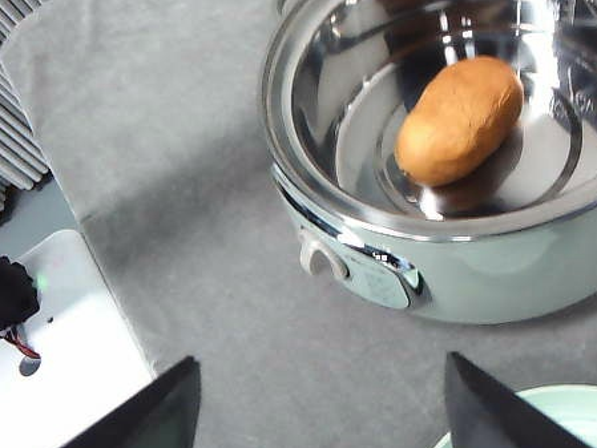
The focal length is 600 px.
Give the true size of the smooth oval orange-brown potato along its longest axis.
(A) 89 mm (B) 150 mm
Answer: (A)
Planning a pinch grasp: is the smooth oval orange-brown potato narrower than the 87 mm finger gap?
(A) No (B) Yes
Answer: (B)
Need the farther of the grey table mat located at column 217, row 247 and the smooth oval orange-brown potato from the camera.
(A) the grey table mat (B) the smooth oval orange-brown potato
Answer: (A)
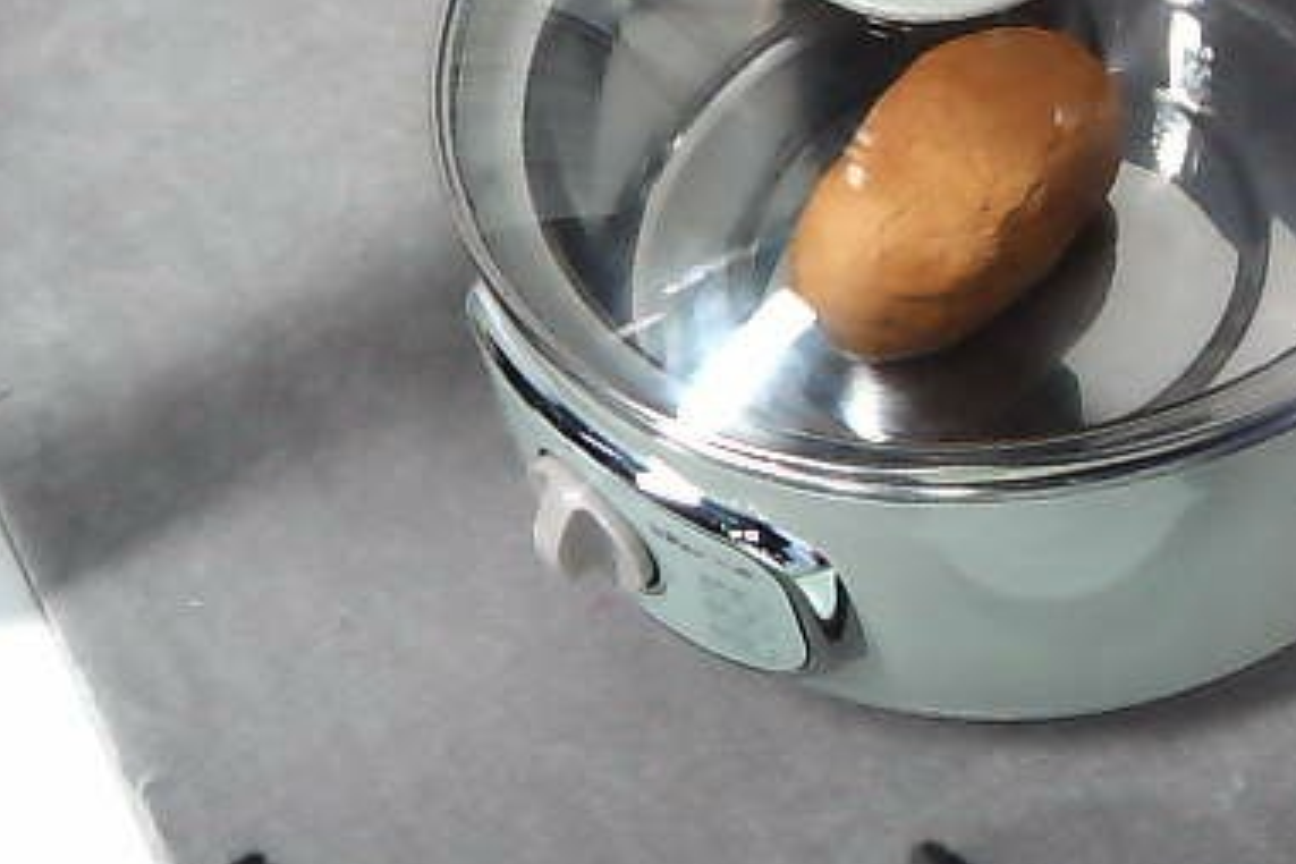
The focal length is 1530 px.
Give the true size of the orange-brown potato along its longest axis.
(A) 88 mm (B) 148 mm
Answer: (A)
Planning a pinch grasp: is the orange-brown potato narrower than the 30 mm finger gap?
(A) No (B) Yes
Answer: (A)
